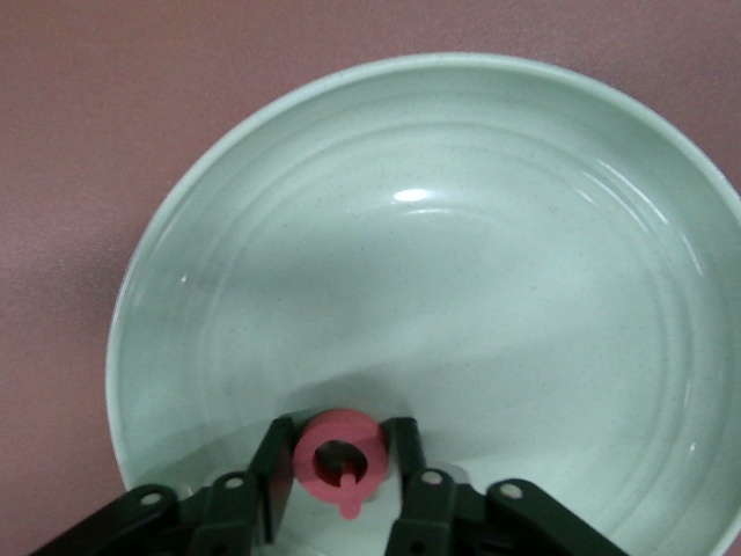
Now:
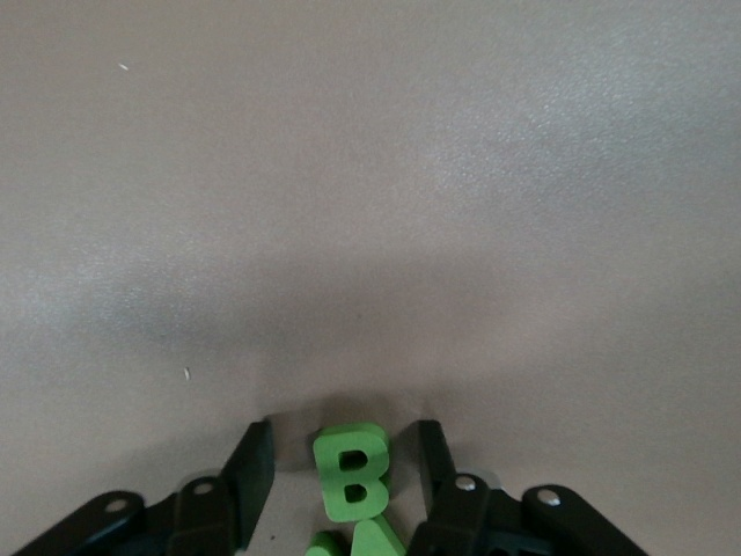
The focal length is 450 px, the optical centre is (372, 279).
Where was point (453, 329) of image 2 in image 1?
out of view
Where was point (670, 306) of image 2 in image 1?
out of view
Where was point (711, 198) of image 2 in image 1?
out of view
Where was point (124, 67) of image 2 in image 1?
out of view
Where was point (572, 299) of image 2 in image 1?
out of view
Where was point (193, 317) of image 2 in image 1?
out of view
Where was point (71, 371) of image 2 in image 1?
out of view
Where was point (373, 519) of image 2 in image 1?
out of view
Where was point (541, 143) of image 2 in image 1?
out of view
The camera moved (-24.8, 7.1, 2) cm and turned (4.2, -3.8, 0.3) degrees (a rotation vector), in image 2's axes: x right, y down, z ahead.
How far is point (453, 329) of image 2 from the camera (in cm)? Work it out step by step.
In image 1: out of view, so can't triangulate
Depth by eye: about 15.1 cm
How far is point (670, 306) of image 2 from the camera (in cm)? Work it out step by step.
In image 1: out of view, so can't triangulate
Depth by eye: about 14.5 cm
